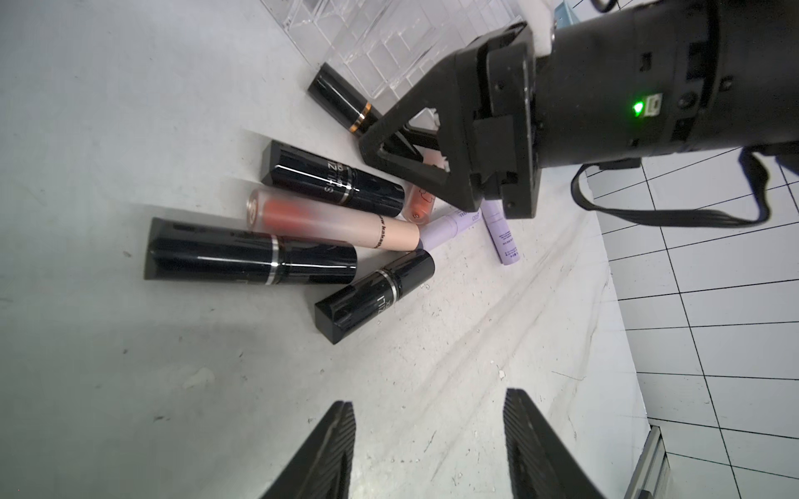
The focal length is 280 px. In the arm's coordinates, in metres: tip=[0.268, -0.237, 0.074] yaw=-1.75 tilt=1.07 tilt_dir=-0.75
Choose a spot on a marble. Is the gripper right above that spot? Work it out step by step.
Marble: pixel (170, 387)
Spot straight below the gripper: (414, 409)
Error right in the picture: about -0.061 m
Error up in the picture: about 0.007 m
Picture right, in the arm's axes = (cos(yaw), sin(yaw)) = (cos(-1.75), sin(-1.75)) = (-0.178, -0.984)
Picture up, in the arm's axes = (-sin(yaw), cos(yaw)) = (0.984, -0.178)
Move = error right * picture right + error up * picture up = -0.061 * (-0.178, -0.984) + 0.007 * (0.984, -0.178) = (0.018, 0.059) m
Goal = tip + move = (0.268, -0.237) + (0.018, 0.059) = (0.286, -0.178) m
Distance to move = sqrt(0.018^2 + 0.059^2) = 0.062 m
Lined up (within 0.02 m)? 0.062 >= 0.02, so no
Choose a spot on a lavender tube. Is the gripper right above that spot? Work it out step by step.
Lavender tube: pixel (503, 241)
Spot straight below the gripper: (414, 409)
Error right in the picture: about 0.155 m
Error up in the picture: about 0.113 m
Picture right, in the arm's axes = (cos(yaw), sin(yaw)) = (cos(-1.75), sin(-1.75)) = (-0.178, -0.984)
Picture up, in the arm's axes = (-sin(yaw), cos(yaw)) = (0.984, -0.178)
Move = error right * picture right + error up * picture up = 0.155 * (-0.178, -0.984) + 0.113 * (0.984, -0.178) = (0.084, -0.173) m
Goal = tip + move = (0.268, -0.237) + (0.084, -0.173) = (0.352, -0.410) m
Distance to move = sqrt(0.084^2 + (-0.173)^2) = 0.192 m
Lined up (within 0.02 m)? 0.192 >= 0.02, so no
